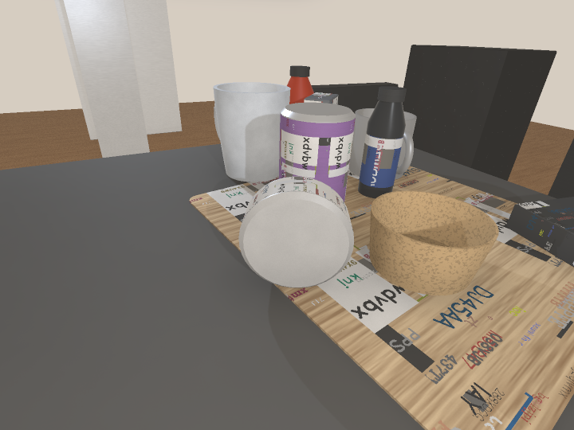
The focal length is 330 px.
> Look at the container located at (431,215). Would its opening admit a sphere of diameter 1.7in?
yes
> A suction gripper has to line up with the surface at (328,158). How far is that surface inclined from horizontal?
90°
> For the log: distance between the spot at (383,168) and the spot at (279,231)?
8.4in
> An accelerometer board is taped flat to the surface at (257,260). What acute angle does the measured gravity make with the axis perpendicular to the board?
90°
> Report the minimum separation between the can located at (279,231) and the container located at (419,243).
0.9in
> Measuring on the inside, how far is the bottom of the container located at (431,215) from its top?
1.8in
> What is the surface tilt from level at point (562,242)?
90°
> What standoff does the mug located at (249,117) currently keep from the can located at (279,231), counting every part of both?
6.8in
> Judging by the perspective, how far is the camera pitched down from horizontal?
29°
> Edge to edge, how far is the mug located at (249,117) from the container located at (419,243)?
6.9in
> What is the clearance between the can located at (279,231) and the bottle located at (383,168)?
6.1in
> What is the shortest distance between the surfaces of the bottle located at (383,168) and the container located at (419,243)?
3.2in
